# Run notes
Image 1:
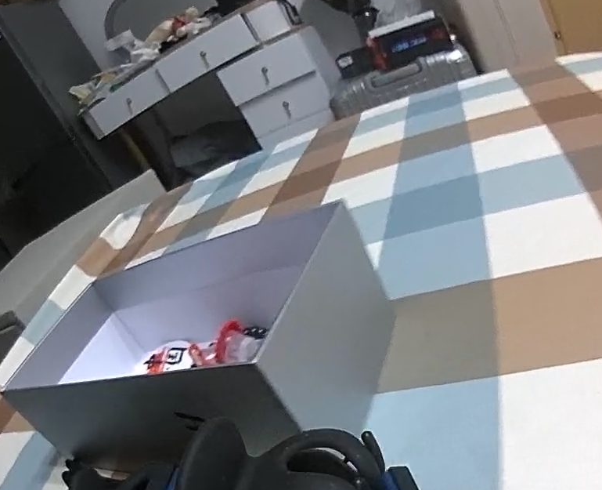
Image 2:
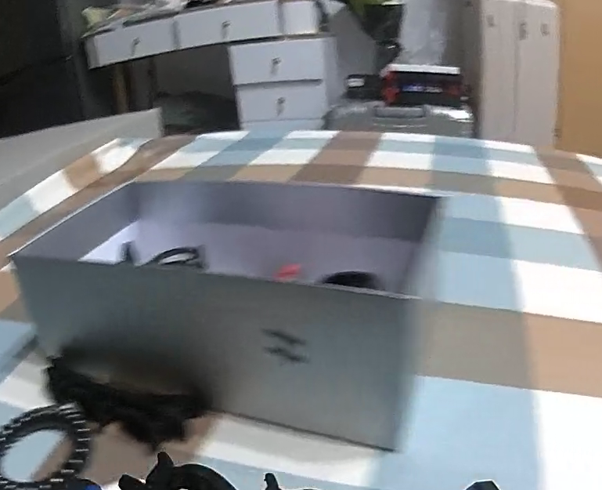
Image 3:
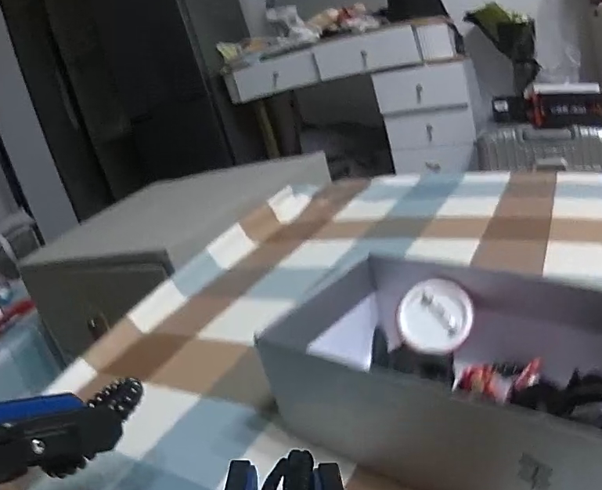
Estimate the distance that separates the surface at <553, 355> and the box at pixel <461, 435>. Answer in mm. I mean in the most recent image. 100
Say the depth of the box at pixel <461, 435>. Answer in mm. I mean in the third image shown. 156
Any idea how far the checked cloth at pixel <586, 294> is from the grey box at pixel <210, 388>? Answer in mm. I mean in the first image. 157
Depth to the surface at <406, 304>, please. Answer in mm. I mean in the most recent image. 254
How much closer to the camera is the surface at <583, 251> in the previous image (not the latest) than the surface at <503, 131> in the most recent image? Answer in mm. 1094
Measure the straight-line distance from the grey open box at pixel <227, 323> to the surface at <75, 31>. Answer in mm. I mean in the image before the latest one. 2118
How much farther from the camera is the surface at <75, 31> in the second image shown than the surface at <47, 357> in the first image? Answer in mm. 1545
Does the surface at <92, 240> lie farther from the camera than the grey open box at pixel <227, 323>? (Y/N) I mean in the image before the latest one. Y
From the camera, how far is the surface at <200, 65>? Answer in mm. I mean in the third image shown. 1972
